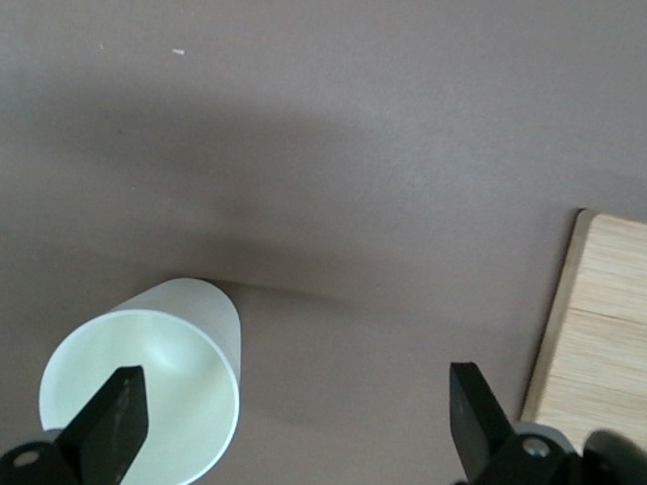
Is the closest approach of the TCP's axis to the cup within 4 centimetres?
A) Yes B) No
B
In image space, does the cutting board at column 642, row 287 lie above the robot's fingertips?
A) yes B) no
A
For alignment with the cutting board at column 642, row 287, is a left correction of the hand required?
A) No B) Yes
A
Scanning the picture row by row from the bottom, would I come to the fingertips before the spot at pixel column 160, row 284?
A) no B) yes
B
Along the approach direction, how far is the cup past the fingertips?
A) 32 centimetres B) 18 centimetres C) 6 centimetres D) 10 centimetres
D
